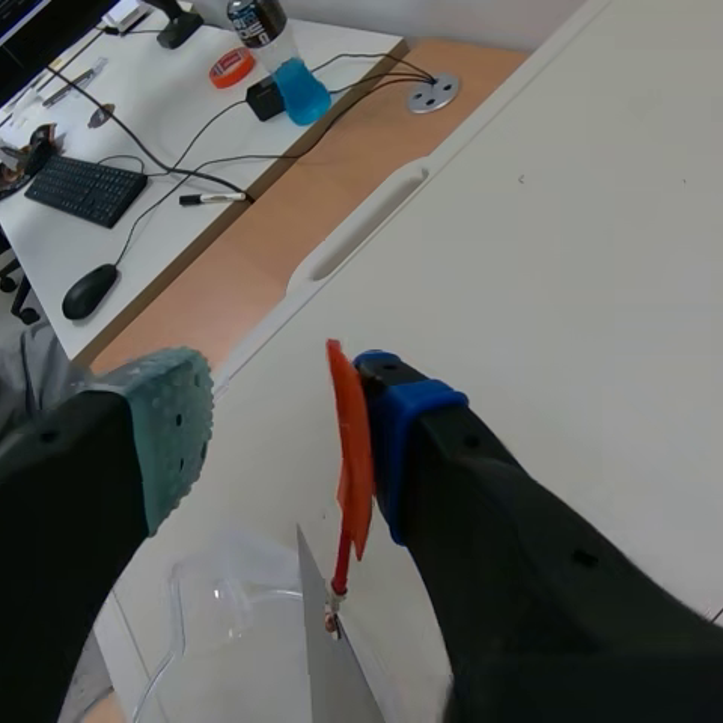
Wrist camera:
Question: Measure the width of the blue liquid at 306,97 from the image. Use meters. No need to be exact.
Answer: ~0.06 m

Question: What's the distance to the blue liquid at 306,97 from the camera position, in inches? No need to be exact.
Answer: ~34 in

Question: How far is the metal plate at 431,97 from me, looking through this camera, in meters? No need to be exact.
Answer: ~0.79 m

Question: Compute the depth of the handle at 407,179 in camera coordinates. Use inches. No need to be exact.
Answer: ~15 in

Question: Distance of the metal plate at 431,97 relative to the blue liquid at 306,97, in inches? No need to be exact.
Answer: ~7 in

